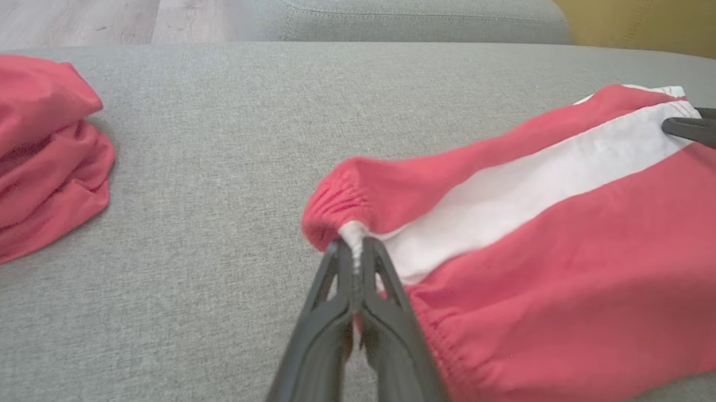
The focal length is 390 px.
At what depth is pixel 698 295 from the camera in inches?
6.28

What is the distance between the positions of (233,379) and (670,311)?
18.2cm

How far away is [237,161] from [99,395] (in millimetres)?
136

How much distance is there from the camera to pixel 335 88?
0.305 m

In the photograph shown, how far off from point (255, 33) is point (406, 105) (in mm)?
443

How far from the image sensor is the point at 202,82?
0.962 ft

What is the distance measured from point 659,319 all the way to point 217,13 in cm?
152.8

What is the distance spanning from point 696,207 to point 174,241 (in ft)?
0.881

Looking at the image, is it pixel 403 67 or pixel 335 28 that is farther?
pixel 335 28

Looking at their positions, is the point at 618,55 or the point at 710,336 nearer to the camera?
the point at 710,336

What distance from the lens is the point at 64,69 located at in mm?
218

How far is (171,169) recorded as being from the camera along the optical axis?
21.9cm

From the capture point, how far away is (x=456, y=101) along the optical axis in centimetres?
30.7

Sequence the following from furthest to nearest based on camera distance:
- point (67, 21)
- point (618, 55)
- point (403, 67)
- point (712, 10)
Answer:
1. point (67, 21)
2. point (712, 10)
3. point (618, 55)
4. point (403, 67)

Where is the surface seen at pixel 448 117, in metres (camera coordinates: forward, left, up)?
(0.287, -0.066, 0.061)

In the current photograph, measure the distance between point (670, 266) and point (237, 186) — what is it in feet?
0.681

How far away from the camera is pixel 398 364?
2.64 inches

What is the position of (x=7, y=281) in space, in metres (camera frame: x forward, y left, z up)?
(0.161, 0.153, -0.035)

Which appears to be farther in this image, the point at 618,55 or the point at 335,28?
the point at 335,28

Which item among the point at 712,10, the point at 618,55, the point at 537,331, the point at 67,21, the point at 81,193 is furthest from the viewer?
the point at 67,21

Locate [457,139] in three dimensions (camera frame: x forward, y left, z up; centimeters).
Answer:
(26.9, -6.8, 4.3)

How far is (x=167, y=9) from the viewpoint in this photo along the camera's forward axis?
1.332 metres

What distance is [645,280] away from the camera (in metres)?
0.150
